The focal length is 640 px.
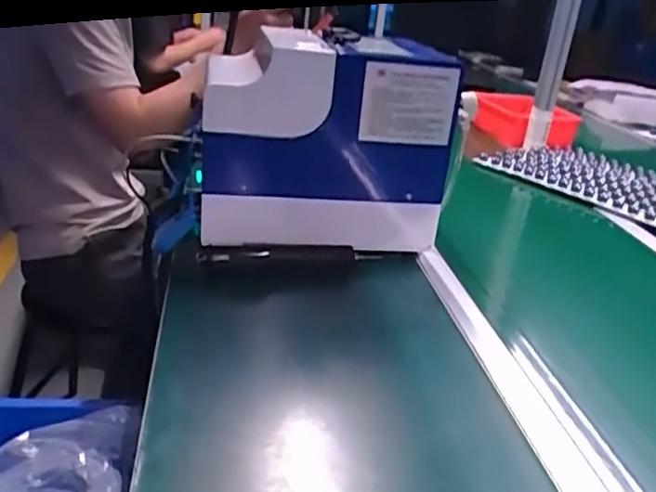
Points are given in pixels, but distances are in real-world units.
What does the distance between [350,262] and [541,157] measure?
0.672 m

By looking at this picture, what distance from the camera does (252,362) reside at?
725 millimetres

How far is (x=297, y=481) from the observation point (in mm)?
518

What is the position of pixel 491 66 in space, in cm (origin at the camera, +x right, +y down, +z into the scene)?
(61.1, -67.3, 239.8)

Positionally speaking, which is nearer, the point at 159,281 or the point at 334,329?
the point at 334,329

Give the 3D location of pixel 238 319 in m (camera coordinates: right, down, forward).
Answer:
(-0.106, 0.087, 0.758)

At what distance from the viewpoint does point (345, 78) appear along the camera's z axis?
2.407 ft

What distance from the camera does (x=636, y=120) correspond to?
173.8 centimetres

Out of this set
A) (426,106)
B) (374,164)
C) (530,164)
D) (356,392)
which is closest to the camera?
(356,392)

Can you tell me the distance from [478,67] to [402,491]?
2.063 m

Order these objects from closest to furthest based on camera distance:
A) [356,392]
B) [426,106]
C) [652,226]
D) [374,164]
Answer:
[356,392] < [426,106] < [374,164] < [652,226]

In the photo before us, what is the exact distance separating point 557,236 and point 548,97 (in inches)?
11.73

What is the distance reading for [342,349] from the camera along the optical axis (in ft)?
2.385

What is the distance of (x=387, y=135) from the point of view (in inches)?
29.67

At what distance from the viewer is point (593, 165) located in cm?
131.2

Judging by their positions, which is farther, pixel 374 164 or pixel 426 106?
pixel 374 164

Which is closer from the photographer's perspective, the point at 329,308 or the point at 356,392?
the point at 356,392

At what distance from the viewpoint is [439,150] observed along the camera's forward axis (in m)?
0.798

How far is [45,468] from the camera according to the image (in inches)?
21.27

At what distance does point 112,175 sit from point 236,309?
494mm

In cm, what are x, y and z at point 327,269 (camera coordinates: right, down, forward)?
(-0.1, 3.1, 82.9)

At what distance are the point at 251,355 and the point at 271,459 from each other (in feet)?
0.666

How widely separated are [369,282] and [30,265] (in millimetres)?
692
